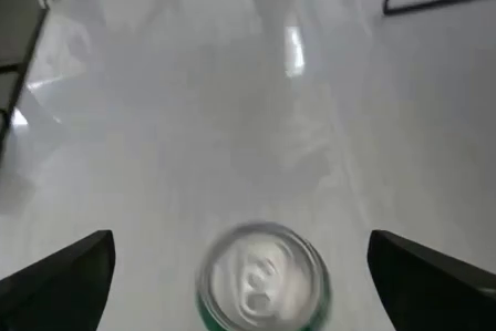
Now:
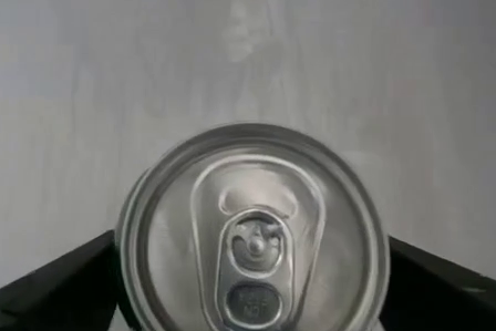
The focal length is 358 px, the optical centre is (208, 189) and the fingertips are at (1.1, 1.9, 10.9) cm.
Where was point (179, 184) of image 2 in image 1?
[228, 250]
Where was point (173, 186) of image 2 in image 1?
[224, 251]
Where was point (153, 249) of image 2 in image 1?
[214, 279]
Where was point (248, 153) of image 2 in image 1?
[260, 236]
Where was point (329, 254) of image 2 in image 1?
[295, 281]
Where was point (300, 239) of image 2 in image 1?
[281, 274]
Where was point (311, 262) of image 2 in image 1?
[285, 285]
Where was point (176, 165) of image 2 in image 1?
[226, 241]
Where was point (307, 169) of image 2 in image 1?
[287, 243]
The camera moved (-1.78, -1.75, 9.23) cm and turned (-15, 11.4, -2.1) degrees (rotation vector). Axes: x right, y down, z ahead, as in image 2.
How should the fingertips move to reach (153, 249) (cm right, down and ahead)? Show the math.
Match in image 1: (214, 279)
Lens distortion: small
Without the rotation = (214, 279) rotated by (15, -11.4, 2.1) degrees = (141, 183)
Parallax in y = 183 - 249 = -66 px
Pixels from centre = 183 - 189 = -6 px
Depth = (focal length * move down - pixels from centre * move ahead) / parallax = (358 * (-1.75) - (-6) * 9.23) / (-66) = (-626.5 - (-55.38)) / (-66) = -571.12 / (-66) = 8.7 cm
Right of the camera = (x - centre x) * depth / focal length = (153 - 208) * 8.7 / 358 = -1.3 cm
Down from the camera = (y - centre y) * depth / focal length = (249 - 189) * 8.7 / 358 = 1.5 cm
From the fingertips = (right, down, depth) - fingertips = (-1.3, 1.5, 8.7) - (1.1, 1.9, 10.9) = (-2.4, -0.4, -2.2) cm
Would closing now pinch that exact spot? maybe
